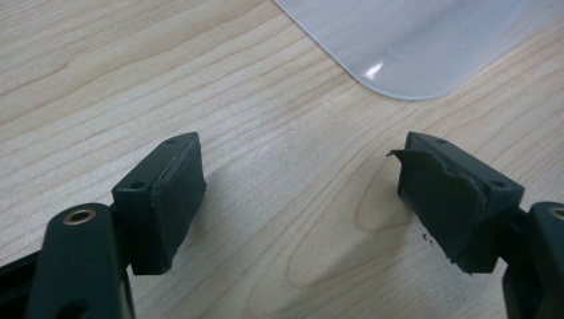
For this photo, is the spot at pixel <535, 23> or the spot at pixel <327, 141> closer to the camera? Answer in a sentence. The spot at pixel <327, 141> is in front.
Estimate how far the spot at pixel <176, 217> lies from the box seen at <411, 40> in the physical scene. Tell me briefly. Approximately 132 millimetres.
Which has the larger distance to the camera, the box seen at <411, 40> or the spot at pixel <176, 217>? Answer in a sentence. The box seen at <411, 40> lies farther out.
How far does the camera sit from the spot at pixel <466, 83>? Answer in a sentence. I'd say 131 millimetres.
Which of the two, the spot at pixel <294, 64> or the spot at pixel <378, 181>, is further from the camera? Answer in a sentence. I'd go with the spot at pixel <294, 64>.
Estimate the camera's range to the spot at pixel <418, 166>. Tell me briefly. Looks like 85 millimetres.
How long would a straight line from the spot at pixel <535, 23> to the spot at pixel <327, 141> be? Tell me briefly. Around 129 millimetres.
